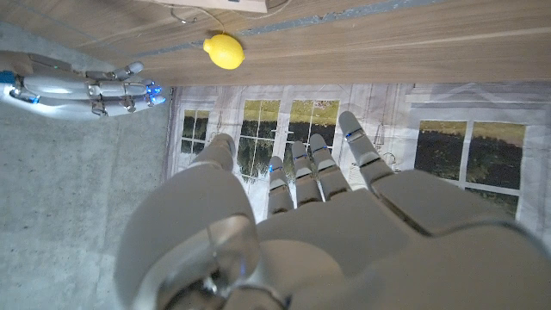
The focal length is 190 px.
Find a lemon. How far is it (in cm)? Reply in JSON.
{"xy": [222, 47], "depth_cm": 40.5}
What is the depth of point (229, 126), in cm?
74.7
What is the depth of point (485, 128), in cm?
39.7
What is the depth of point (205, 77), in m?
0.713
